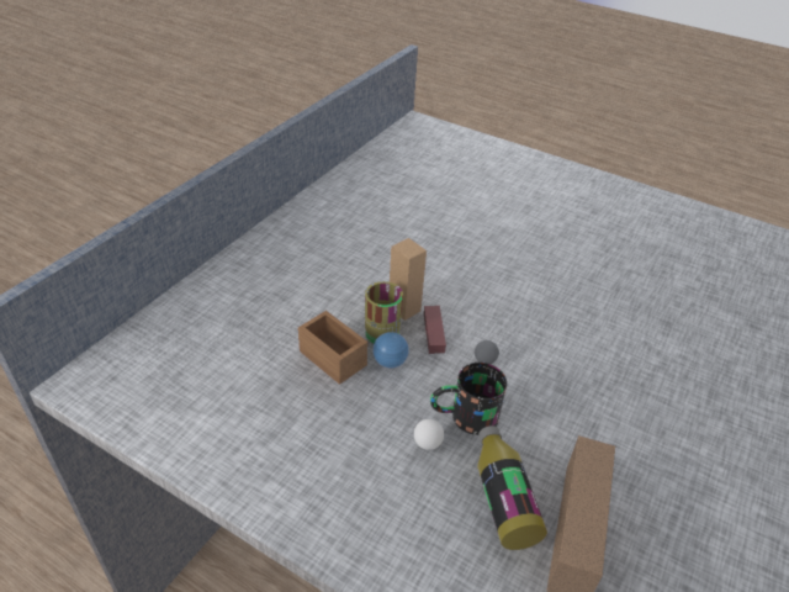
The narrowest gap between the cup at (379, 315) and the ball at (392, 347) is 8 mm.
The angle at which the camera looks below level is 41 degrees.
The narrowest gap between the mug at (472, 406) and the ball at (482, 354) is 62 mm.
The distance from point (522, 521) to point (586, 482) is 98 mm.
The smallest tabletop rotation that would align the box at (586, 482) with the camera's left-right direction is 72 degrees.
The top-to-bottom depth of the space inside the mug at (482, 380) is 77 mm.
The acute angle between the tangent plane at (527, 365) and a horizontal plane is 0 degrees.
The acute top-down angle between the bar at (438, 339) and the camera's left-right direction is 87 degrees.
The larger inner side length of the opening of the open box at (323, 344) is 82 mm.
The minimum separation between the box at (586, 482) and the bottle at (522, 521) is 14 mm.
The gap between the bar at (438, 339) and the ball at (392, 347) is 39 mm.
